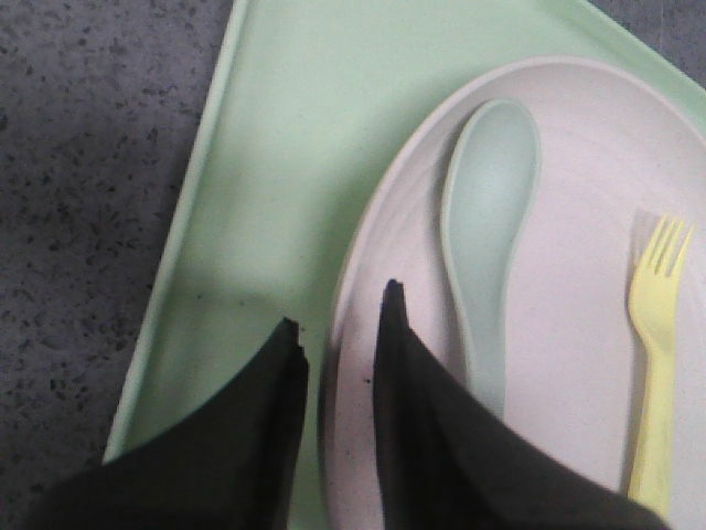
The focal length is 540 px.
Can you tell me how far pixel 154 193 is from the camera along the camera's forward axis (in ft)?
0.456

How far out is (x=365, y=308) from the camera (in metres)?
0.160

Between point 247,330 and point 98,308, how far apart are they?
0.036 meters

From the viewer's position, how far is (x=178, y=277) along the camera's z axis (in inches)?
5.18

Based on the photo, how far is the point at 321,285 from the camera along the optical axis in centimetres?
15.6

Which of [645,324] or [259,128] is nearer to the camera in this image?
[259,128]

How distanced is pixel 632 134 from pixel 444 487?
18.5cm

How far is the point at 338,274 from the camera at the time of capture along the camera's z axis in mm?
159

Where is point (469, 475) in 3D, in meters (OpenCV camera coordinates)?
(0.014, 0.029, 0.066)

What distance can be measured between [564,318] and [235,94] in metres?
0.143

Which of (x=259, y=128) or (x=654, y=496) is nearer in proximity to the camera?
(x=259, y=128)

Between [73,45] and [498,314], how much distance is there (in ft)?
0.479

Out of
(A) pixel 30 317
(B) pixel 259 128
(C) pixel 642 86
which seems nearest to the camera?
(A) pixel 30 317

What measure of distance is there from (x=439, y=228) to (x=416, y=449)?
97mm

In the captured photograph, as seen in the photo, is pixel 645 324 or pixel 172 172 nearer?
pixel 172 172

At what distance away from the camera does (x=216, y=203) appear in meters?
0.141

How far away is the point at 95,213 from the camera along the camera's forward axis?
0.132 m

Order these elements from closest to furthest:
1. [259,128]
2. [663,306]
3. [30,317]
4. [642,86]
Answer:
[30,317] < [259,128] < [642,86] < [663,306]

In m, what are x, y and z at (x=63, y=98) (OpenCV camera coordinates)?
(-0.070, -0.034, 0.132)

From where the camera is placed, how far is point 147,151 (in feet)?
0.459

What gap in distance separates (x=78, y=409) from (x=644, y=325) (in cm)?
20.1

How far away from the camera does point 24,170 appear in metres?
0.126

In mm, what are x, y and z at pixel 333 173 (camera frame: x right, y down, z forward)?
(-6, -20, 164)
